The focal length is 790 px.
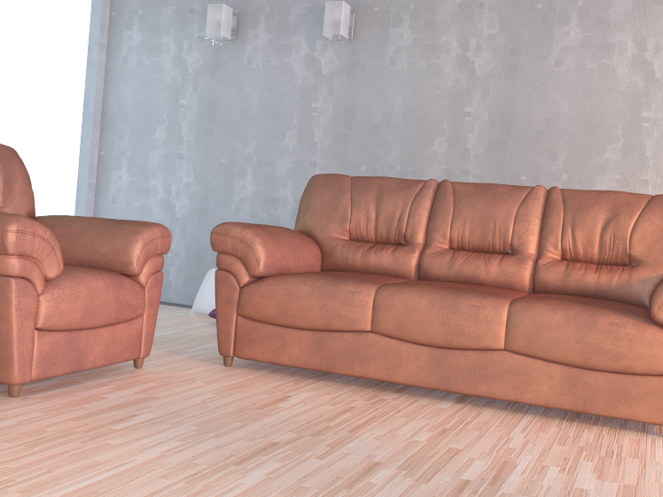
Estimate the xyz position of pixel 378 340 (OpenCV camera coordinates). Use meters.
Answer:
(0.20, 0.38, 3.27)

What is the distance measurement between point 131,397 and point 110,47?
12.5ft

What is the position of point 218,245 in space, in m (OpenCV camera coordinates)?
(-0.51, -0.01, 3.56)

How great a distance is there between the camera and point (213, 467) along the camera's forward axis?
2.14 meters

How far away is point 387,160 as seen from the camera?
510 centimetres

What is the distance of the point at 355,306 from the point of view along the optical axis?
10.8 feet

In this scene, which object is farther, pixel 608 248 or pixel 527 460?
pixel 608 248

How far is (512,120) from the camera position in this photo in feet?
15.7

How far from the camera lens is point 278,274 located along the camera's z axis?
11.9 feet

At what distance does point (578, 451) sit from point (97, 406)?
5.33 feet

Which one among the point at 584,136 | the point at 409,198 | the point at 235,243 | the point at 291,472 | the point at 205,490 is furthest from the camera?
the point at 584,136

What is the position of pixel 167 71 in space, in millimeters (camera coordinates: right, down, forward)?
(-1188, -1290, 5750)

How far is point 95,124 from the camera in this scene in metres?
5.92

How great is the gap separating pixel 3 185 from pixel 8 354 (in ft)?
3.28

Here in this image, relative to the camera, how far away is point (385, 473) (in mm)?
2202

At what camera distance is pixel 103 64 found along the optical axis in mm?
5946

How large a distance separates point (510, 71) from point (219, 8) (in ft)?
6.68

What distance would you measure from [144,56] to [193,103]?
0.57 m

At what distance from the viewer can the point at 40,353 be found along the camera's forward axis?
2.78 metres

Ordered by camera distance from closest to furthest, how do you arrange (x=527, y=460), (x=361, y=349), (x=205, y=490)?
(x=205, y=490) < (x=527, y=460) < (x=361, y=349)

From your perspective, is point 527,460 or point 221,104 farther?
point 221,104

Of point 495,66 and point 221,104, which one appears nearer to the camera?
point 495,66

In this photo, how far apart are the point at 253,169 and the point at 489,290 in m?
2.52
